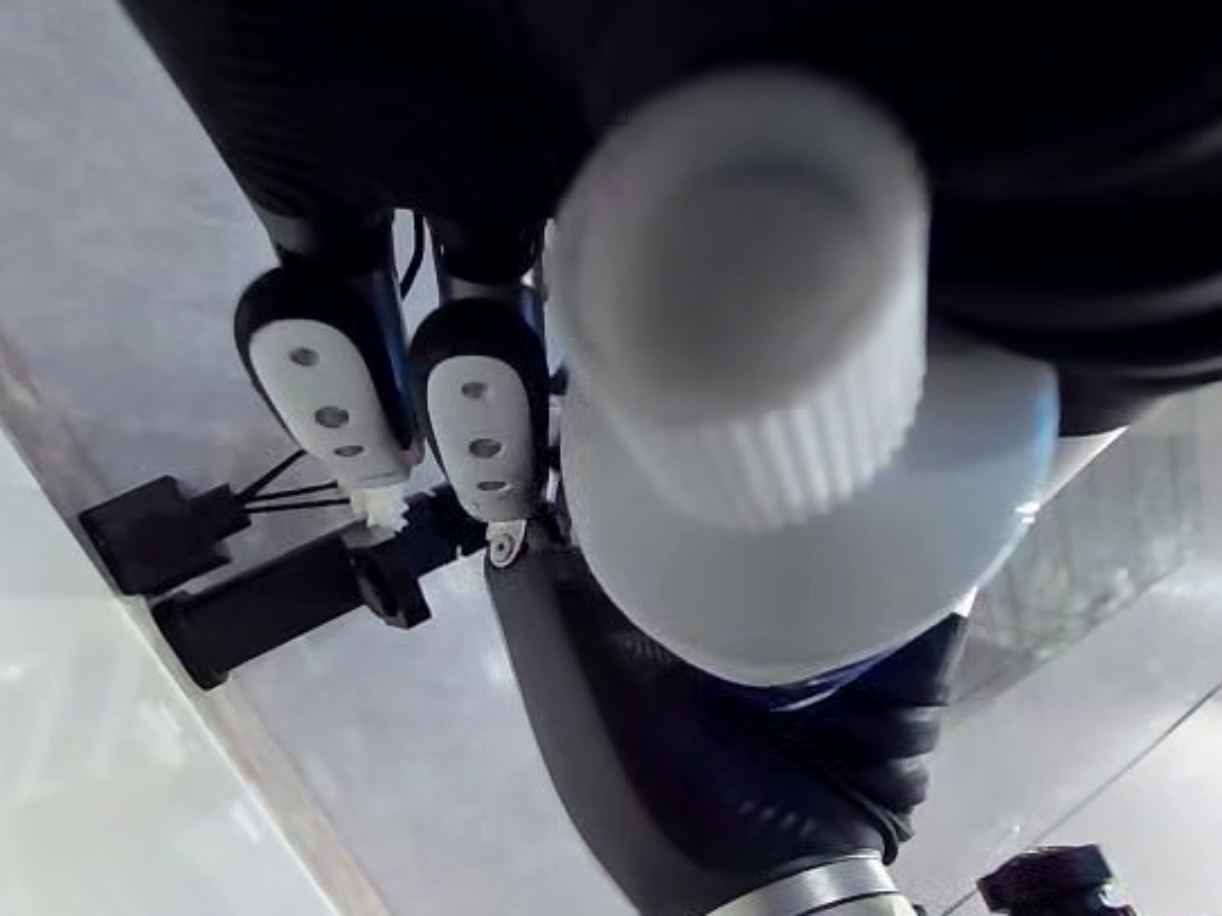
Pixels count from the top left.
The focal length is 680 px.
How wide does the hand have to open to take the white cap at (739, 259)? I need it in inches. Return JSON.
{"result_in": 1.2}
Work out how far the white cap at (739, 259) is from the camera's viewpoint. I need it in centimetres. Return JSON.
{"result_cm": 5.0}
